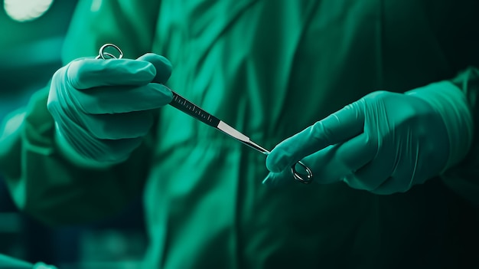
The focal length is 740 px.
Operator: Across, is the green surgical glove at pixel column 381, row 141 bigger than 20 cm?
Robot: No
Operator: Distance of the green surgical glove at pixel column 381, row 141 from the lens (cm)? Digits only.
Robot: 68.1
